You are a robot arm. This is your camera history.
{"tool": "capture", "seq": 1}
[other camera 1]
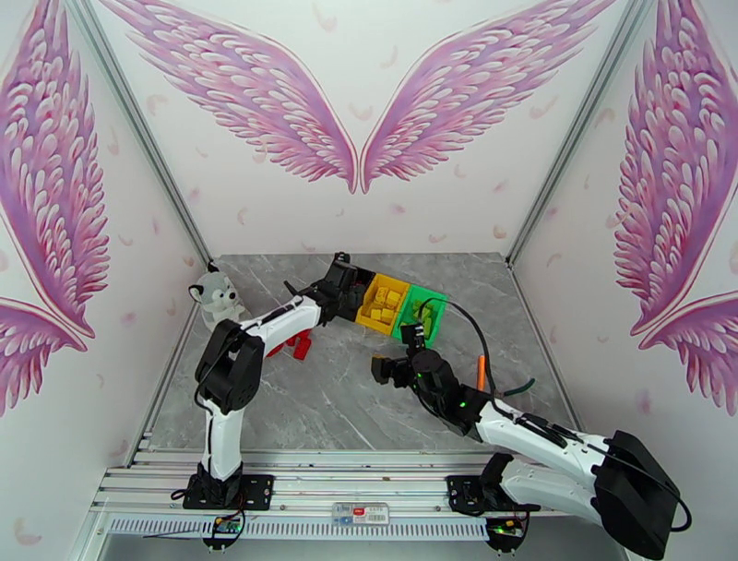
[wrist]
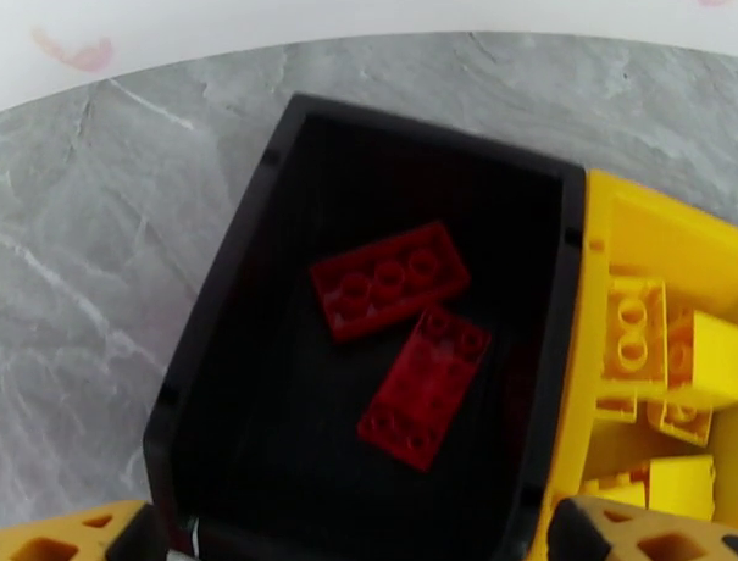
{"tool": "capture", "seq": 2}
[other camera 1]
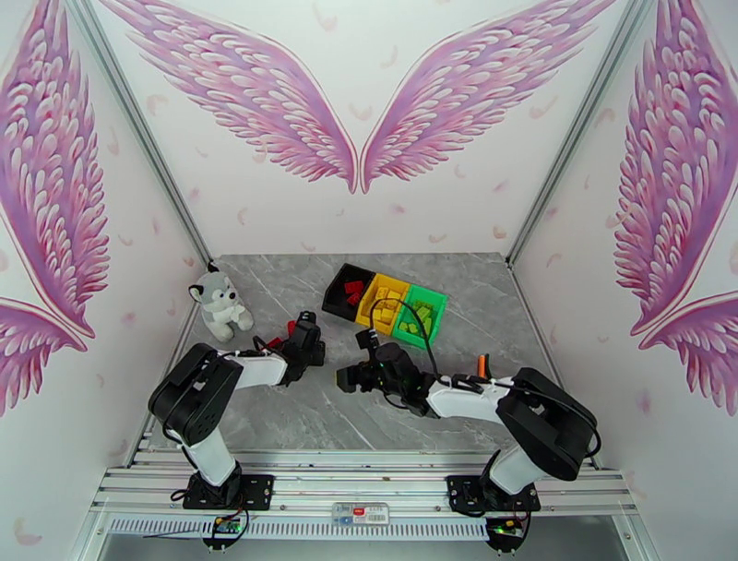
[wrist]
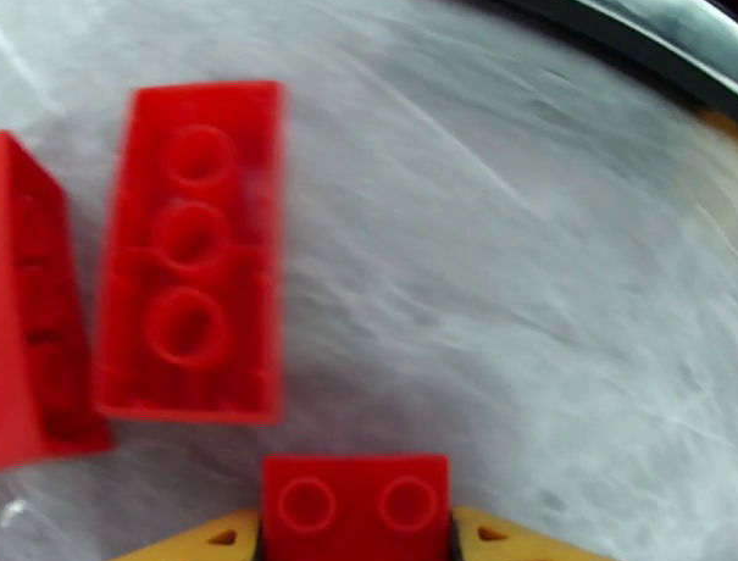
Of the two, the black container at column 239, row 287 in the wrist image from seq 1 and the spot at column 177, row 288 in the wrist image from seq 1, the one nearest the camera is the black container at column 239, row 287 in the wrist image from seq 1.
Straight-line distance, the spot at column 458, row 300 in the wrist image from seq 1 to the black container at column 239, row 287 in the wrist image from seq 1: 111 millimeters.
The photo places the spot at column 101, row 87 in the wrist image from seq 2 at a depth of 117 millimeters.
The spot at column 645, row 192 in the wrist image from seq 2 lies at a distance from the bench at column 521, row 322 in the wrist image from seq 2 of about 56 millimeters.
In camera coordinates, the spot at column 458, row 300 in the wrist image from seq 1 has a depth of 240 millimeters.
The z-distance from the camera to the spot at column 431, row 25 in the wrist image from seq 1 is 318 millimeters.
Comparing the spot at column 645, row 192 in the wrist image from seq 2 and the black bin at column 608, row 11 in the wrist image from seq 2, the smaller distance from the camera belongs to the black bin at column 608, row 11 in the wrist image from seq 2.
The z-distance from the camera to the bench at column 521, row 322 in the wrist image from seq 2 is 111 millimeters.
